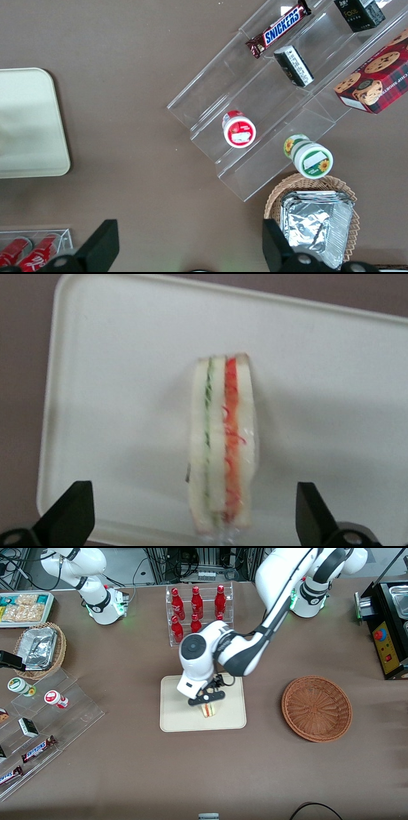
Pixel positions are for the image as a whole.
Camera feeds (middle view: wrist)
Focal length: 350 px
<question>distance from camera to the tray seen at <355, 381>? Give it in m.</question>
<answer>0.316 m</answer>
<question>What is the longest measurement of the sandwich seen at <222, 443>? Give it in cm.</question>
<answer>15.1 cm</answer>
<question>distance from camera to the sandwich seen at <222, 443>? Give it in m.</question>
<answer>0.265 m</answer>
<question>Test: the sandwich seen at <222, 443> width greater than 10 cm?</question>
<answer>no</answer>
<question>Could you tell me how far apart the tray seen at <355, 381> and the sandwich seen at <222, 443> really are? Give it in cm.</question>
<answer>14.0 cm</answer>
